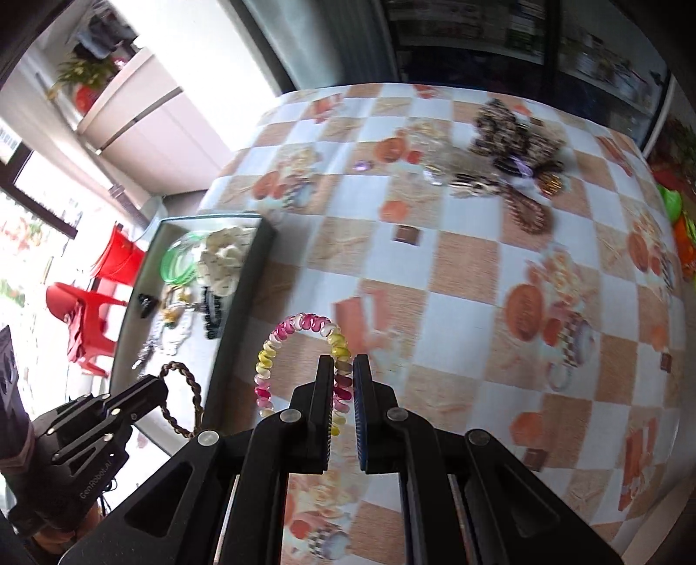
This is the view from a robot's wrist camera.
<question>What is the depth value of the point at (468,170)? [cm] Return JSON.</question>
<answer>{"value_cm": 25.5}</answer>
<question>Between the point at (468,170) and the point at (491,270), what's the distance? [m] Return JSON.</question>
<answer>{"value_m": 0.123}</answer>
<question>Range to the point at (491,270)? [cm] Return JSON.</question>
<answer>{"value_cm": 22.1}</answer>
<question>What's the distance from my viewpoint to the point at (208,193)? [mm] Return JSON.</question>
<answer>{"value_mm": 380}</answer>
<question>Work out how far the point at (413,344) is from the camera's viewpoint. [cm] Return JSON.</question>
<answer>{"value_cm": 22.1}</answer>
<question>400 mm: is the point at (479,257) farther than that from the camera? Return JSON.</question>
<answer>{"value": false}</answer>
